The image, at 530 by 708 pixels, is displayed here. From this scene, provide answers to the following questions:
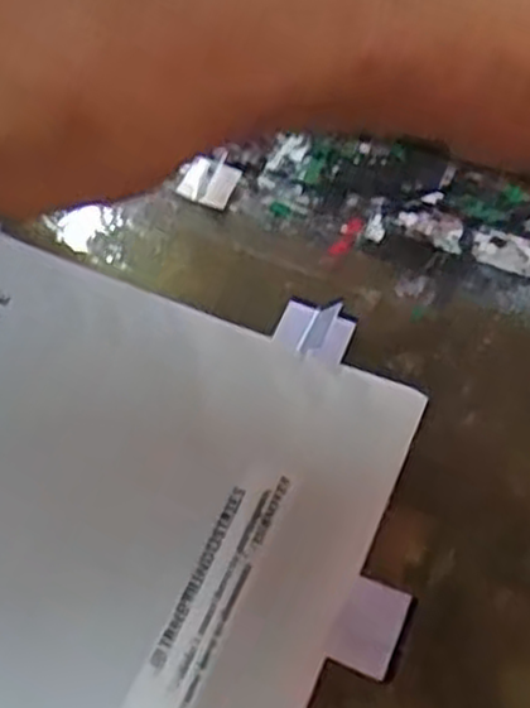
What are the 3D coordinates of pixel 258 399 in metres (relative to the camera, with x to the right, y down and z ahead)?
(-0.003, 0.023, 0.487)

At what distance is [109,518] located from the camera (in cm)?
46.8

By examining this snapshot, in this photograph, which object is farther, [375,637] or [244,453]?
[244,453]

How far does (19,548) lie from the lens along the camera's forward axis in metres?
0.46

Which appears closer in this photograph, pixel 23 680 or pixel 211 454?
pixel 23 680

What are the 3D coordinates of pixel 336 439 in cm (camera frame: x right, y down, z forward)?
(3.6, 4.3, 47.5)

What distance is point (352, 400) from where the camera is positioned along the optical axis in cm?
48.2

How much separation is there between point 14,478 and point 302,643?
159 mm

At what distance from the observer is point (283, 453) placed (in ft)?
1.56

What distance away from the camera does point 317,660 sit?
0.43m

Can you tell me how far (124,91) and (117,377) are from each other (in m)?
0.36

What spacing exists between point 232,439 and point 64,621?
114 mm

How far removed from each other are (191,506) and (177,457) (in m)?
0.03

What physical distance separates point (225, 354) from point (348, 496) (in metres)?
0.10

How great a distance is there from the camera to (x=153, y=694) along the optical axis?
1.421 feet

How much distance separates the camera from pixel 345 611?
1.442 ft

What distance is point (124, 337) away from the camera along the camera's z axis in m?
0.49

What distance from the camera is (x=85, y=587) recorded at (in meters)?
0.46

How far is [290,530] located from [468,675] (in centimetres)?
17.4

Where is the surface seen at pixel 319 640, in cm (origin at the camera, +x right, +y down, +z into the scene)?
(2.5, 12.8, 43.6)
